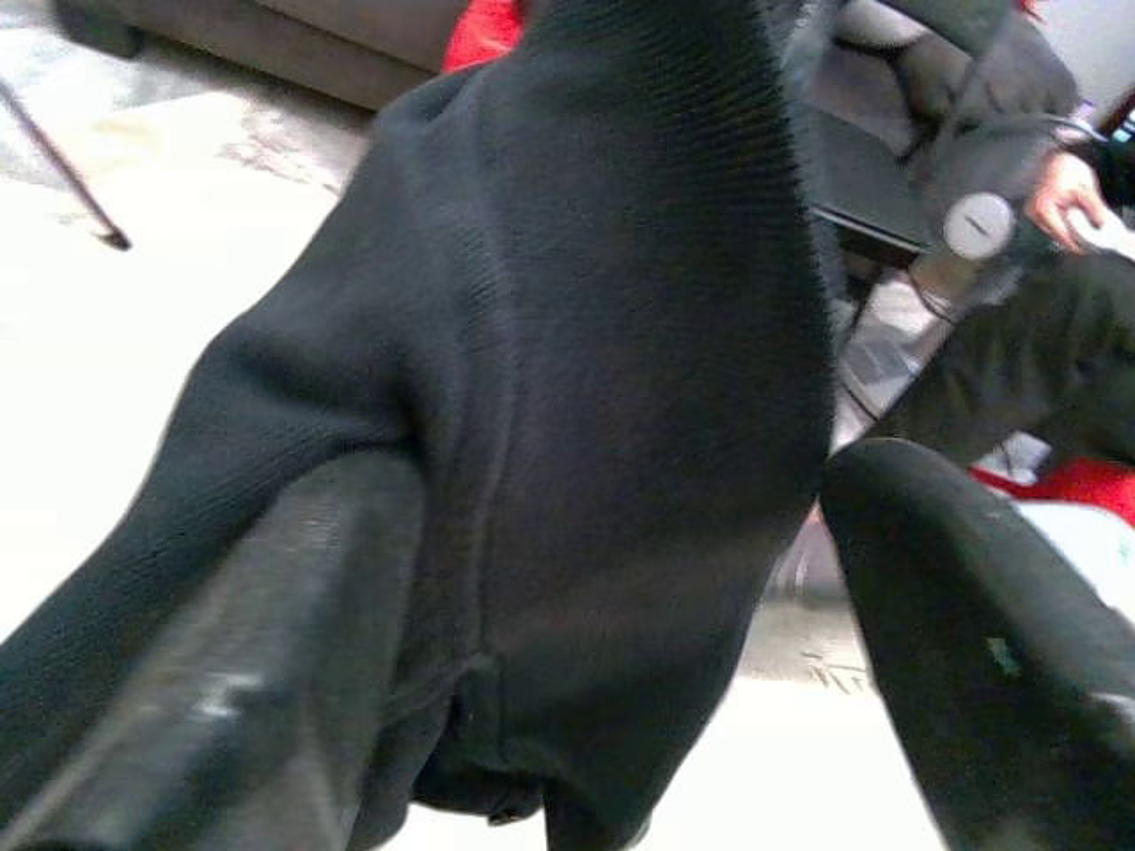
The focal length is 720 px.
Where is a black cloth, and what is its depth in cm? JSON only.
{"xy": [557, 300], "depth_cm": 9.5}
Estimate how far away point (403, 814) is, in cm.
13.0
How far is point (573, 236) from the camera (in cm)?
9.4
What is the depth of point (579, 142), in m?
0.09
